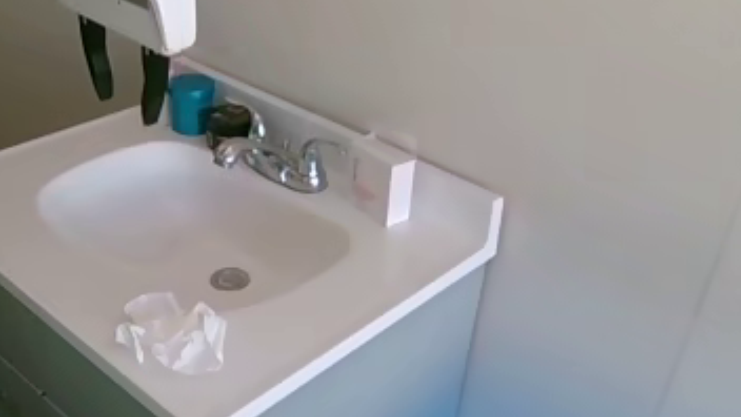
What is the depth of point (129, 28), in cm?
83.6
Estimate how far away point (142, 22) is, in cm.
81.8
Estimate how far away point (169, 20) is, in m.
0.792
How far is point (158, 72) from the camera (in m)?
0.865
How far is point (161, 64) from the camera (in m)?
0.860
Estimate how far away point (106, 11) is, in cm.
85.3
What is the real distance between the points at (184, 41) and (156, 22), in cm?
3.2
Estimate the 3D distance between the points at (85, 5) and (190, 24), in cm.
14.2
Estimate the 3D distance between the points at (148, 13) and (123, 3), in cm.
4.1
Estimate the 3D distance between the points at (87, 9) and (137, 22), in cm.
8.9
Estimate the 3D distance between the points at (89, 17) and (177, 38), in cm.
14.6
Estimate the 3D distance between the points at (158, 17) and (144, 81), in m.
0.093
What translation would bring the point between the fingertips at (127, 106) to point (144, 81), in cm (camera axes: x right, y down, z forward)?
3.2, -1.4, -6.0
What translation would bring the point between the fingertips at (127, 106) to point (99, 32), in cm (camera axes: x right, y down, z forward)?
-2.5, -7.6, -2.3
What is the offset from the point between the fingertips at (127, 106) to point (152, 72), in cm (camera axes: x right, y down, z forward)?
4.2, -2.0, -7.0
